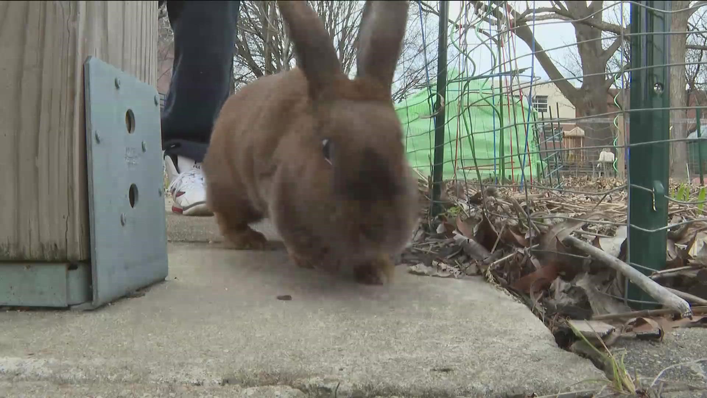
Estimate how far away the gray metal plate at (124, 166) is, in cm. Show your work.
Edge pixels: (100, 59), (109, 303)
Physical span ≈ 15.4 cm
Apparent span = √((109 - 100)² + (303 - 59)²) = 244 px
Focal length ≈ 720 px
Depth = focal length · physical span / apparent span = 720 · 15.4 / 244 = 45.4 cm
